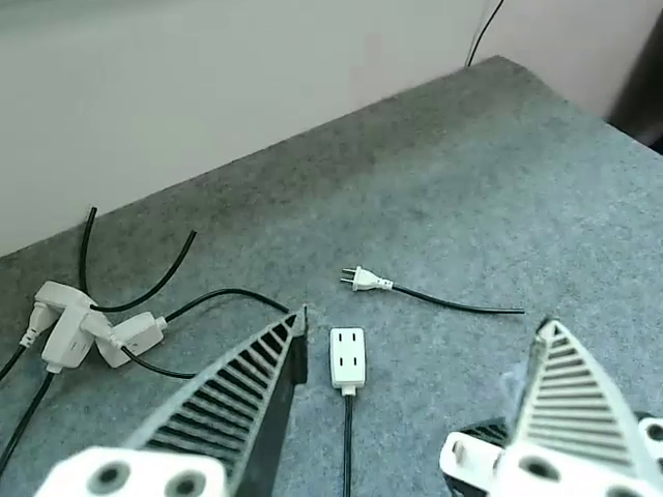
Quick one: depth of the point at <80, 132>? Use a full sentence. Answer: Judging by eye, the point at <80, 132> is 0.459 meters from the camera.
The white rectangular outlet block @ <347, 357> is how far from the camera? Use a full sentence. Answer: The distance from the camera to the white rectangular outlet block @ <347, 357> is 0.397 meters.
Where along the depth axis is the point at <367, 376>, counting from the camera? Use a full sentence. Answer: From where the picture was taken, the point at <367, 376> is about 0.409 meters away.
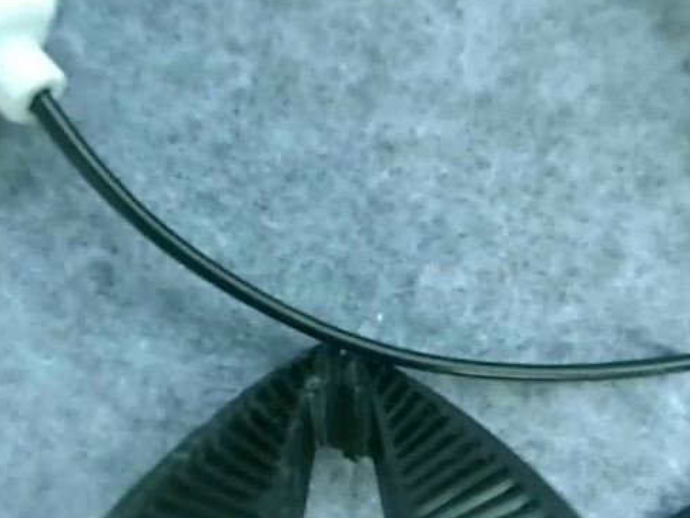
Quick one: depth of the point at <633, 505>? Use a full sentence. Answer: Judging by eye, the point at <633, 505> is 0.129 meters from the camera.
The point at <264, 67> is how far from the camera? Use a full sentence. Answer: The distance from the camera to the point at <264, 67> is 0.125 meters.
Where along the depth axis is the point at <34, 356>, counting from the camera? Use a full sentence. Answer: From where the picture was taken, the point at <34, 356> is about 0.129 meters away.
